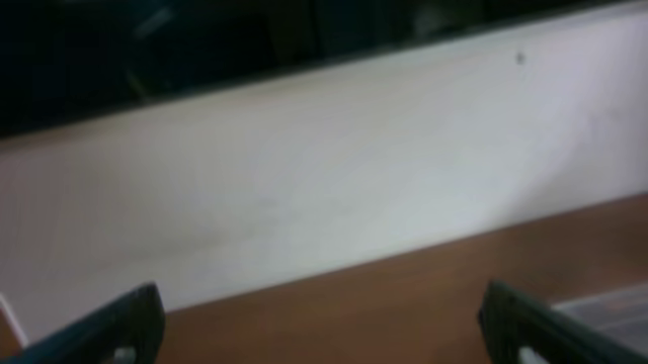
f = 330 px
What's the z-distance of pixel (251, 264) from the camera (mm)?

522

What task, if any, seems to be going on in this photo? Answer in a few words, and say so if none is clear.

No clear task visible

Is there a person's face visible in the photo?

No, there is no face visible in the photo.

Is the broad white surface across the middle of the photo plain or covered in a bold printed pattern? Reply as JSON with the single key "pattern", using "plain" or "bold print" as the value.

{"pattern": "plain"}

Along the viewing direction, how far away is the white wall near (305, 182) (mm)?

493

